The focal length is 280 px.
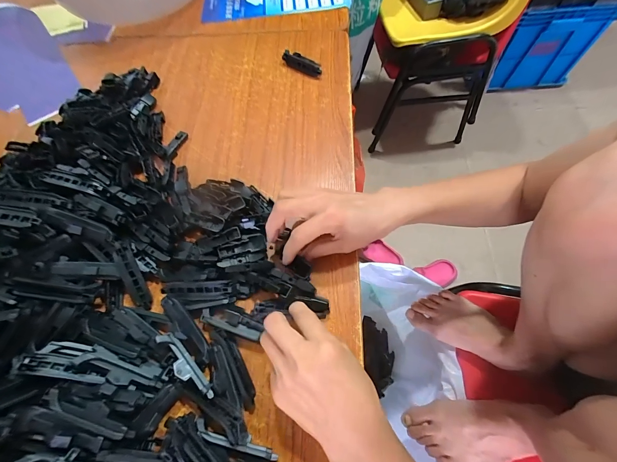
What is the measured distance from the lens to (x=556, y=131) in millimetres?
1109

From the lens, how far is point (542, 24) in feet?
3.300

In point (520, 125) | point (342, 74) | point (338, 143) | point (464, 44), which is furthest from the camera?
point (520, 125)

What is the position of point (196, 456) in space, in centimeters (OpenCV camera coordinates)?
(-9.0, 18.1, 22.8)

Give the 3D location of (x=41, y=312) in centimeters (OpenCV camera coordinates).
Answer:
(-25.1, 7.6, 26.7)

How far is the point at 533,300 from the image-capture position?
28.6 centimetres

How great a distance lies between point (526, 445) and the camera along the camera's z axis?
0.365 meters

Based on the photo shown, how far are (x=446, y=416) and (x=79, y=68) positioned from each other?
798mm

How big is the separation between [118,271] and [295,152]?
25.2 cm

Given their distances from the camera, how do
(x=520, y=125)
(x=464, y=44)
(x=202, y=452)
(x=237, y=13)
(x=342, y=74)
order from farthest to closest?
(x=520, y=125) → (x=464, y=44) → (x=237, y=13) → (x=342, y=74) → (x=202, y=452)

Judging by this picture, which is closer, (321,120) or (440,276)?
(321,120)

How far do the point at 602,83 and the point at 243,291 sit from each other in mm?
1961

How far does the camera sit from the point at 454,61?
83.4 centimetres

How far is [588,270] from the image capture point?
201 millimetres

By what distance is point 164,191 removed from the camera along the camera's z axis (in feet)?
1.168

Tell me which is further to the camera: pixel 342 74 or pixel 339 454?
pixel 342 74

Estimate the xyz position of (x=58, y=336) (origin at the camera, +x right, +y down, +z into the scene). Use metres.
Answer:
(-0.241, 0.102, 0.272)

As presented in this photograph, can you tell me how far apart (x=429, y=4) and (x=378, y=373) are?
38.92 inches

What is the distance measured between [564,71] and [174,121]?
1562 millimetres

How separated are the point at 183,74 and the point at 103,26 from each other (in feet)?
0.756

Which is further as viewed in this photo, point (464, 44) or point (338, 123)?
point (464, 44)

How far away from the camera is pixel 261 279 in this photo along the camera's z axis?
0.287 m

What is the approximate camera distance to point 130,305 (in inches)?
12.15
